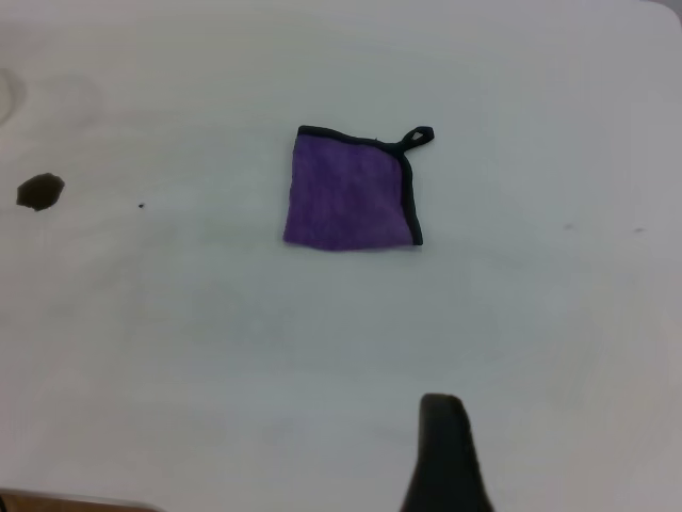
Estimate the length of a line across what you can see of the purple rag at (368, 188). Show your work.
Real size ~ 10.6 cm
Opposite edges: (291, 188), (412, 189)
Apparent size = sqrt((412 - 291)**2 + (189 - 188)**2) = 121 px
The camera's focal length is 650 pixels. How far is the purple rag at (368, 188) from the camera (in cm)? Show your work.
Depth = focal length * real size / apparent size = 650 * 10.6 / 121 = 56.9 cm
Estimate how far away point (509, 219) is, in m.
0.562
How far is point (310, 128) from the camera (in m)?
0.596
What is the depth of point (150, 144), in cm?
60.2
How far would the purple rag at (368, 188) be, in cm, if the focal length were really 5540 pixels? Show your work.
Depth = focal length * real size / apparent size = 5540 * 10.6 / 121 = 485.3 cm
